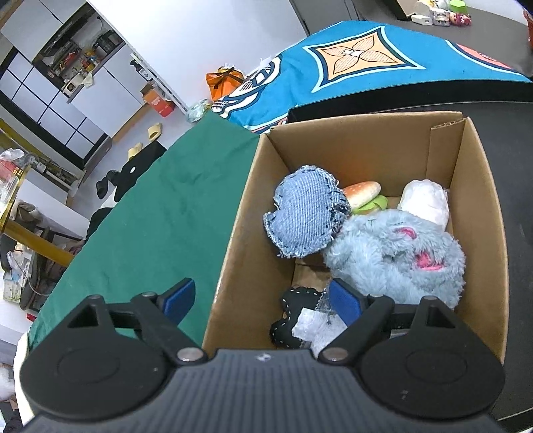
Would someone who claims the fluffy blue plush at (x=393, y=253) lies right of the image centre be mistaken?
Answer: no
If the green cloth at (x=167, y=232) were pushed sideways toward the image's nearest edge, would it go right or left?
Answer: left
